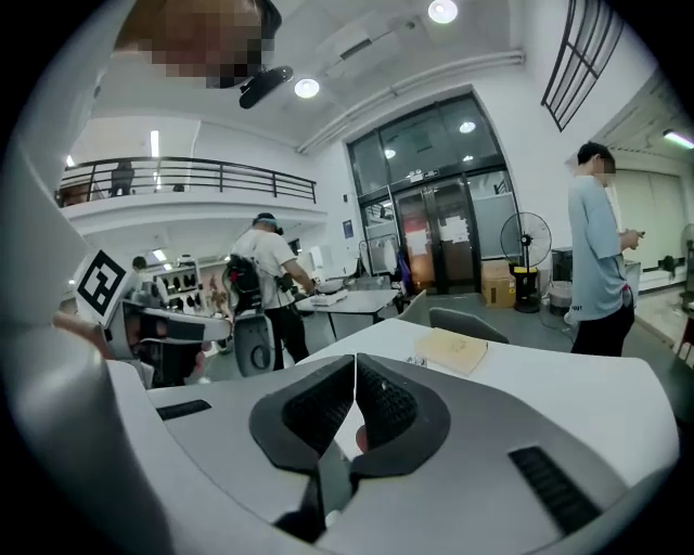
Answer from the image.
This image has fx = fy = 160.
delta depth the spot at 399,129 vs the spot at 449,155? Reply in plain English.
Depth difference is 0.44 meters.
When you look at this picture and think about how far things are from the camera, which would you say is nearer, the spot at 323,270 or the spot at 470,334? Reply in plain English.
I'd say the spot at 470,334.
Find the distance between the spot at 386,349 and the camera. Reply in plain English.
0.63 meters, roughly.
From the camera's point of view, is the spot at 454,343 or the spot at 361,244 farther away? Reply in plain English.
The spot at 361,244.
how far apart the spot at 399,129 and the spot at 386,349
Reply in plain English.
That's roughly 4.81 meters.
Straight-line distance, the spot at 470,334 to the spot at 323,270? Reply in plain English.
roughly 4.09 meters
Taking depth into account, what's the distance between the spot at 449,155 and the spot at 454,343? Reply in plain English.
Close to 3.99 meters.
